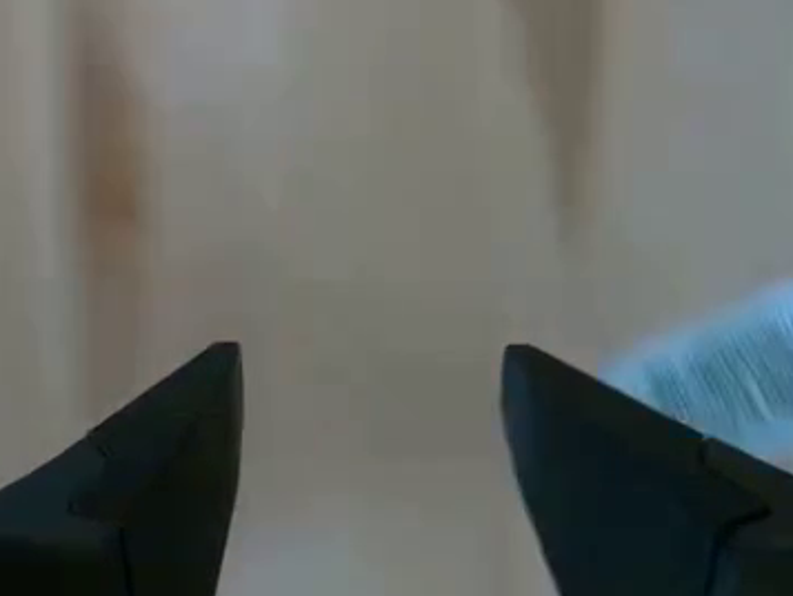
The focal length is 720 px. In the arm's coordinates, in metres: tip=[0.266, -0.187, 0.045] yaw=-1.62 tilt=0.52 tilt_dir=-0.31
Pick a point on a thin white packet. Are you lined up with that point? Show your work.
Thin white packet: pixel (774, 376)
Spot straight below the gripper: (337, 382)
Error right in the image ≈ 0.102 m
Error up in the image ≈ 0.000 m
Image right, in the arm's axes = (cos(yaw), sin(yaw)) = (cos(-1.62), sin(-1.62)) = (-0.049, -0.999)
Image up, in the arm's axes = (-sin(yaw), cos(yaw)) = (0.999, -0.049)
Move = error right × image right + error up × image up = 0.102 × (-0.049, -0.999) + 0.000 × (0.999, -0.049) = (-0.005, -0.102) m
Goal = tip + move = (0.266, -0.187) + (-0.005, -0.102) = (0.261, -0.289) m
Distance to move = √((-0.005)² + (-0.102)²) = 0.102 m
Lined up (within 0.02 m)? 0.102 ≥ 0.02, so no
